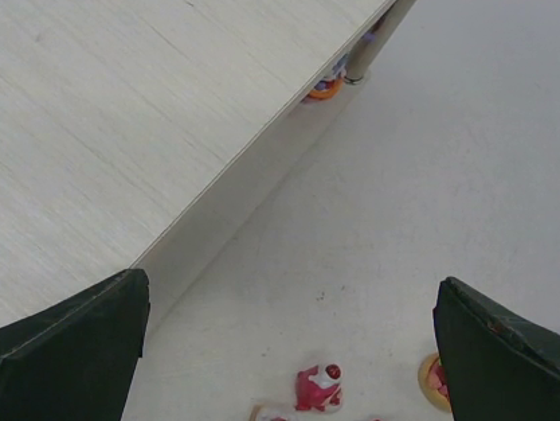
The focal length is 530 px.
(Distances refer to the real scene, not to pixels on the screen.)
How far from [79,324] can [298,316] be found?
42.1 centimetres

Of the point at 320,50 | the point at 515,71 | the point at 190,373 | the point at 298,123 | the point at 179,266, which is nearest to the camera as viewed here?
the point at 320,50

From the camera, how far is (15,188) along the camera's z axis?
151 mm

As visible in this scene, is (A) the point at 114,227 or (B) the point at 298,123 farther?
(B) the point at 298,123

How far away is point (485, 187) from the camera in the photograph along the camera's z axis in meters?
0.628

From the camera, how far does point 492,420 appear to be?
9.9 centimetres

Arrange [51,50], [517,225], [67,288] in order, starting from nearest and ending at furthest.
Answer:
[67,288] → [51,50] → [517,225]

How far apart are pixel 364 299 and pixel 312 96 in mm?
212

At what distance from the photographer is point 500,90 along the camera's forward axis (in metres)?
0.688

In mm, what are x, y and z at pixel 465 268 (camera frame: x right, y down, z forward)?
(209, 65, 583)

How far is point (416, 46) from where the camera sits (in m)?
0.675

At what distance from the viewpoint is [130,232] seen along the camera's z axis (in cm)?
15.5

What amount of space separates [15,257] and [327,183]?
44.8 centimetres

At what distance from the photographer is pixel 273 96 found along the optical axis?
182 millimetres

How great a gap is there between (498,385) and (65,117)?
13.7 centimetres

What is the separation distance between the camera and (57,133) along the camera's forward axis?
0.520 ft

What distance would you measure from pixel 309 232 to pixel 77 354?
0.449m

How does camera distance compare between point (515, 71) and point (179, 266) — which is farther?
point (515, 71)

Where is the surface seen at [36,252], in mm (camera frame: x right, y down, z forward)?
(-66, 11, 147)

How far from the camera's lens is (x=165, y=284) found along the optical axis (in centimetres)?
43.2

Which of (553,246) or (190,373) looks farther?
(553,246)

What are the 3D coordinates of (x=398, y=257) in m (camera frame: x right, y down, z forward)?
(0.128, 0.051, 0.566)

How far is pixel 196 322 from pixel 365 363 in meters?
0.172
